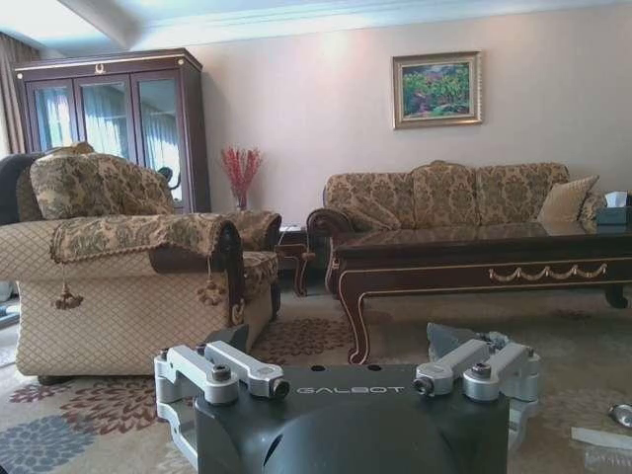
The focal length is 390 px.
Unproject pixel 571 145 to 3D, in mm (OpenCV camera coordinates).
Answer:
(2275, -872, 3468)

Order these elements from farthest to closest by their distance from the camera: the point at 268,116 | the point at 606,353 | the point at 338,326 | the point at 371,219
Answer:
the point at 268,116, the point at 371,219, the point at 338,326, the point at 606,353

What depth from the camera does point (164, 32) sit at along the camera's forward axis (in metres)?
3.665

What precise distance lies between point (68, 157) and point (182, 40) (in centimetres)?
263.7

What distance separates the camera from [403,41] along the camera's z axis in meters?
3.511

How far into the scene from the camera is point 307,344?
1.932 meters

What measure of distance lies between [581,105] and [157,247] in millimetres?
3787

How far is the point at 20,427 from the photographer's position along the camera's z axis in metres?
1.272

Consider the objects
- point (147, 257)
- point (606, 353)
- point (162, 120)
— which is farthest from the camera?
point (162, 120)

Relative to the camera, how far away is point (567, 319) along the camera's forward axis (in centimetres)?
206.7

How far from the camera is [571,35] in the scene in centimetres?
339.5

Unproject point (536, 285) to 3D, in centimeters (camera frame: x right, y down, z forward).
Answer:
(87.7, 17.4, 155.2)

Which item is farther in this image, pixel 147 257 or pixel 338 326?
pixel 338 326

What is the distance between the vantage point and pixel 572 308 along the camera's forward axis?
224.1cm

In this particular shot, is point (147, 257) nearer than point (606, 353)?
Yes

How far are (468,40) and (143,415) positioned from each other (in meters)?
3.766

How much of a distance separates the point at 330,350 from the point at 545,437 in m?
0.959

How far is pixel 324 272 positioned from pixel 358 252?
2018 millimetres

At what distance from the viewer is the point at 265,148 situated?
369.0cm

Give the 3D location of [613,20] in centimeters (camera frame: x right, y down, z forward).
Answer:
(256.7, -193.2, 336.2)

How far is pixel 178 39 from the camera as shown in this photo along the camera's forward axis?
366.0 cm

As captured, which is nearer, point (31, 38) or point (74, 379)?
point (74, 379)

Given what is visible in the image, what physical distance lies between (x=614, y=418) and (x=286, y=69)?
346.6 centimetres
